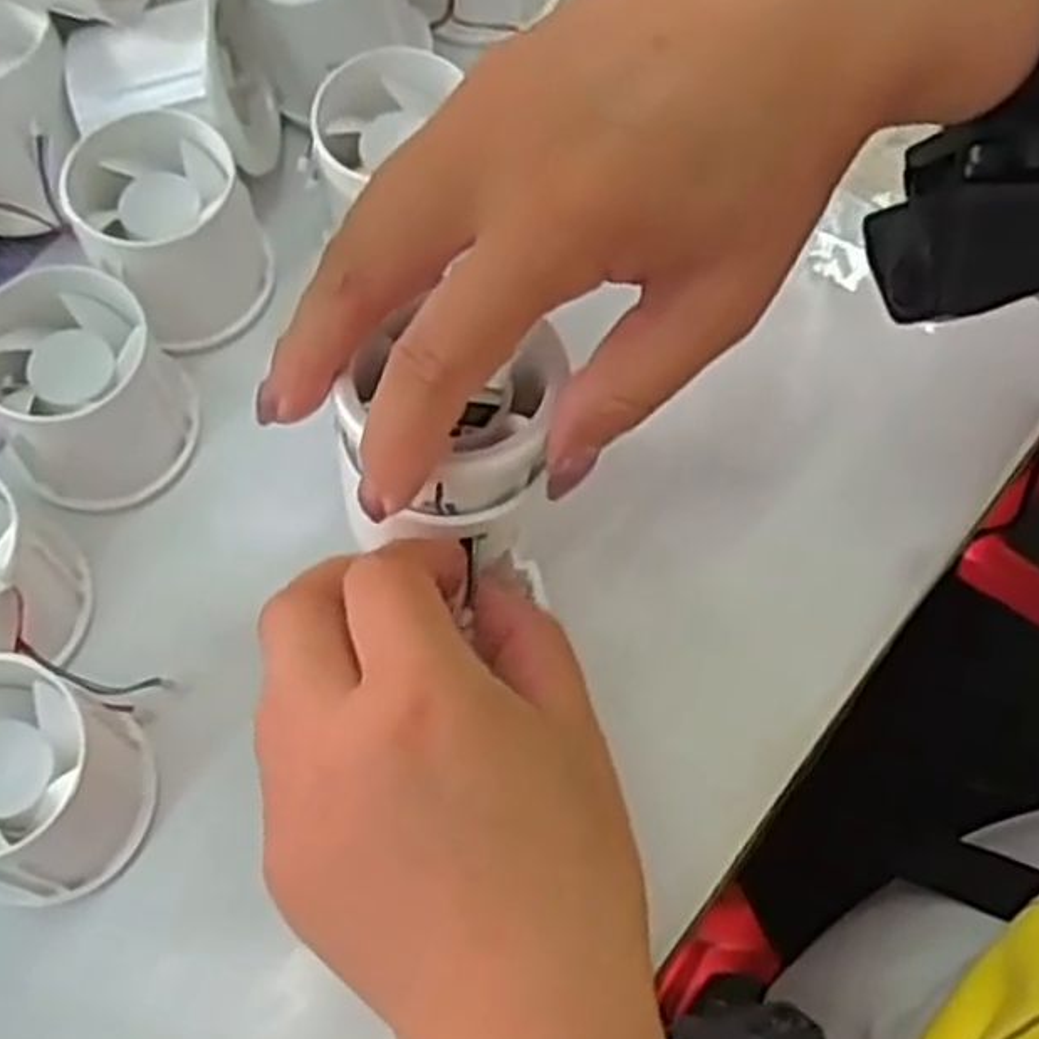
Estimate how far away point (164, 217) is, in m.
0.335
